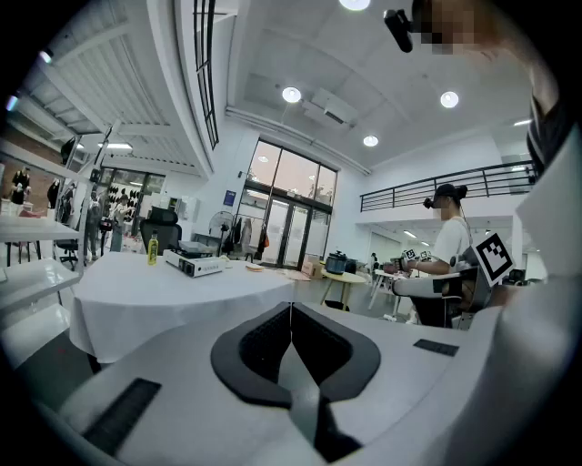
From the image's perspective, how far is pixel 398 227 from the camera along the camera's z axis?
4889mm

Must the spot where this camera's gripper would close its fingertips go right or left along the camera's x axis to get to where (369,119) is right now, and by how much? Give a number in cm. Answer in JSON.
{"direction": "right", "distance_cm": 263.1}

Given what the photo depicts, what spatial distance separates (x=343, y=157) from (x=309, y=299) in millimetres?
5448

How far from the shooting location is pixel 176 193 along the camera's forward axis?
11.059 feet

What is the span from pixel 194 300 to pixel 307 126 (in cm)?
598.7

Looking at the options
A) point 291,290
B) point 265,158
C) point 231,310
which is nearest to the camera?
point 231,310

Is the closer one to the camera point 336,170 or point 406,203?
point 406,203

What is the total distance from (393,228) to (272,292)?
253.27 inches

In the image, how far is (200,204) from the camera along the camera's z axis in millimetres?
3639

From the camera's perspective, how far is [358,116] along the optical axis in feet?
11.375

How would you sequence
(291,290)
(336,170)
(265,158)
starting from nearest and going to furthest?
(291,290) → (265,158) → (336,170)

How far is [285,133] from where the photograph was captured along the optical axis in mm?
4322

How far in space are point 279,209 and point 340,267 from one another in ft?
11.617

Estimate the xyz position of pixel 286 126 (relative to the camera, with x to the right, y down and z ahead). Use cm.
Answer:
(-13.9, -368.6, 406.3)

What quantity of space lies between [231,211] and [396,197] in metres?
5.799

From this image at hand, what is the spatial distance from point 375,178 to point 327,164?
222.2 cm

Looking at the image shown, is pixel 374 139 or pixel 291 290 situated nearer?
pixel 291 290

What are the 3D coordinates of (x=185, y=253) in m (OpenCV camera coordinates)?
(-0.676, 0.129, 0.748)

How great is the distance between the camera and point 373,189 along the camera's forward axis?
17.450ft

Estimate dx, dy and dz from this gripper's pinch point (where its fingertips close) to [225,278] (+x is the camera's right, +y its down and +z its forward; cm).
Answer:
(-41.4, 22.3, 66.8)

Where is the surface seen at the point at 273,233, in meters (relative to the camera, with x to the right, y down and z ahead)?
(-0.620, 0.007, 4.781)

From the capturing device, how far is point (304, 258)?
511.0 cm

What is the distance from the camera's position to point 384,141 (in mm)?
4053

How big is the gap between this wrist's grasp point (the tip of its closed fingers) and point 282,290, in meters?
0.847

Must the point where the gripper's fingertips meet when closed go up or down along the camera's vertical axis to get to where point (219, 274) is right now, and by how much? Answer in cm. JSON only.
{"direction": "down", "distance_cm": 21.2}

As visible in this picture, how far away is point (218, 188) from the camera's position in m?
3.841

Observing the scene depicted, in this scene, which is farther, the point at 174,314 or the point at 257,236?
the point at 257,236
